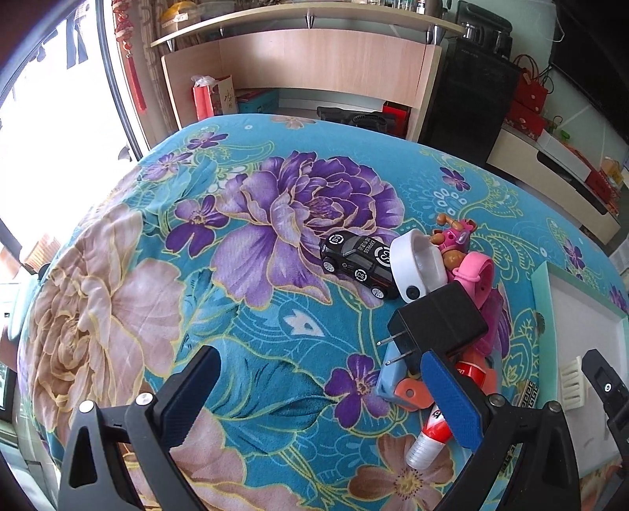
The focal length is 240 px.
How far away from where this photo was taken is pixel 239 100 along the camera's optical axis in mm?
1069

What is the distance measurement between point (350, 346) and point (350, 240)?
3.14 inches

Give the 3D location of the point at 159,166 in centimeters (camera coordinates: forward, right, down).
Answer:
(26.7, -23.3, -16.2)

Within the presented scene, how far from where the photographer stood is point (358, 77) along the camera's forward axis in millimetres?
944

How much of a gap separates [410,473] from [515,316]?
6.78 inches

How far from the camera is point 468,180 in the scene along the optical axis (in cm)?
26.4

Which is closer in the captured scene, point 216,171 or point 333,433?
point 333,433

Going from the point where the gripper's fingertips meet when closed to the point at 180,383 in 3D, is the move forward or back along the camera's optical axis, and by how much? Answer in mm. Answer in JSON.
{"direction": "back", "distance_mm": 56}

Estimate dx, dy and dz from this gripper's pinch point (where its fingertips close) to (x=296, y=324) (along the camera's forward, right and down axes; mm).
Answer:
(36, -16, -2)

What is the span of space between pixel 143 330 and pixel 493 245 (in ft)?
1.15

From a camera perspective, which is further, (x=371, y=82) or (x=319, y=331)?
(x=371, y=82)

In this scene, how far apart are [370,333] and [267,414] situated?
90 mm

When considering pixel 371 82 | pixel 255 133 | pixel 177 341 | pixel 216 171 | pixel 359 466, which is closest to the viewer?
pixel 359 466

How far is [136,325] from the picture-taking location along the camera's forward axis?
0.16m

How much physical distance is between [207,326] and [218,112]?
1.28 m

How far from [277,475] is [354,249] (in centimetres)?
16.4

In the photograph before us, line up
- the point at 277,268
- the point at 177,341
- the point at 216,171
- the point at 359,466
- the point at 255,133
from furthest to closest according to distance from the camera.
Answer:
the point at 255,133 > the point at 216,171 > the point at 277,268 > the point at 177,341 > the point at 359,466

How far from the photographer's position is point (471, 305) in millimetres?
127

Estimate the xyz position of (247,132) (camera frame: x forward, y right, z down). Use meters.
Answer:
(0.313, -0.110, -0.223)

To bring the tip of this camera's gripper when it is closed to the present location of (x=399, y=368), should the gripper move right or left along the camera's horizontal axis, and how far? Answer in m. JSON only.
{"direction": "right", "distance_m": 0.049}

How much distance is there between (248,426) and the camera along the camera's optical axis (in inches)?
5.01

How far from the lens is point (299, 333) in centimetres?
16.3

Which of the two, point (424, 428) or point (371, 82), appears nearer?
point (424, 428)

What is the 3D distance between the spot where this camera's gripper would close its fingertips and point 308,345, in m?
0.03

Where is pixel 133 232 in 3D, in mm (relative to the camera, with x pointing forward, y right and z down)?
(196, -196, -47)

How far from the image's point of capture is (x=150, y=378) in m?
0.14

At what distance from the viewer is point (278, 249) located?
0.20 m
